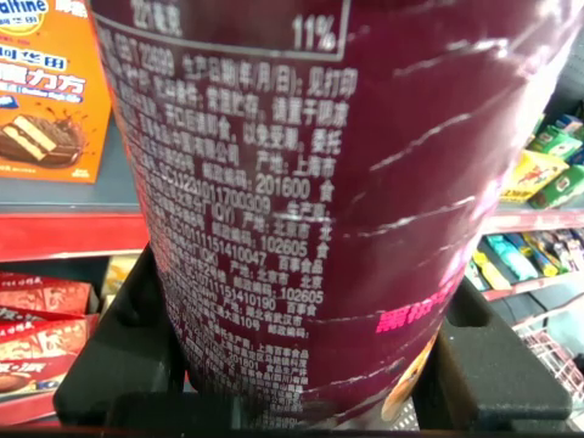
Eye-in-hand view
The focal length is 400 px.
Give the depth of the spot at pixel (59, 128) relative to the camera. Answer in cm.
=> 29.3
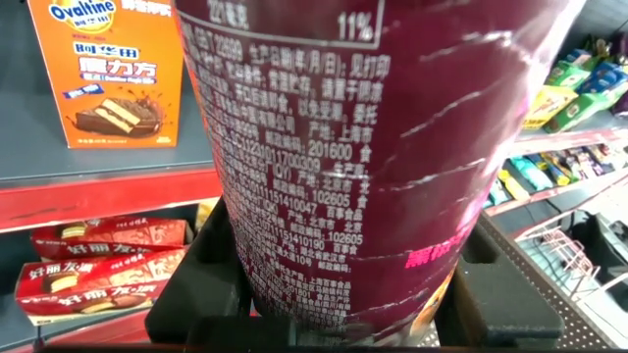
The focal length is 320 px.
Give the depth of the spot at pixel (336, 290) relative to the camera. Answer in cm.
=> 6.7
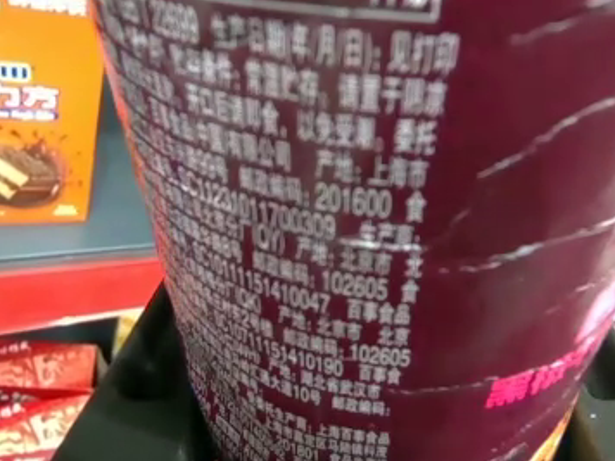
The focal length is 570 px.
Give the depth of the spot at pixel (380, 125) relative to the camera. Answer in cm.
=> 4.4
